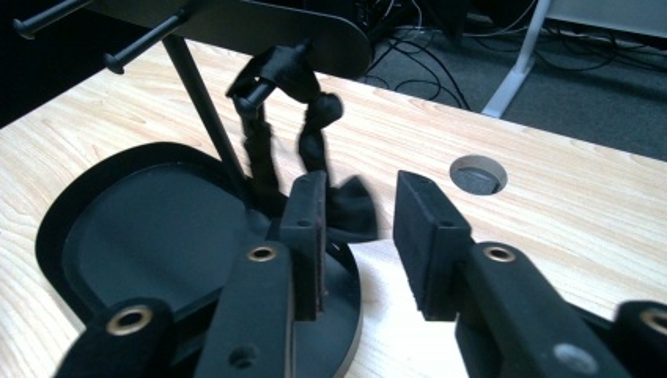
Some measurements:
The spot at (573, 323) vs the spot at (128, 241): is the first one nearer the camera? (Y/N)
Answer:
Y
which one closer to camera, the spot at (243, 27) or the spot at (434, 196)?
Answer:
the spot at (434, 196)
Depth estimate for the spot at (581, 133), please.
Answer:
120.0 cm
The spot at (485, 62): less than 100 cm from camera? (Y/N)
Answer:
N
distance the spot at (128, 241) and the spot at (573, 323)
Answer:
33.1 cm
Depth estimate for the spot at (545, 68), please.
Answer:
146.0 cm
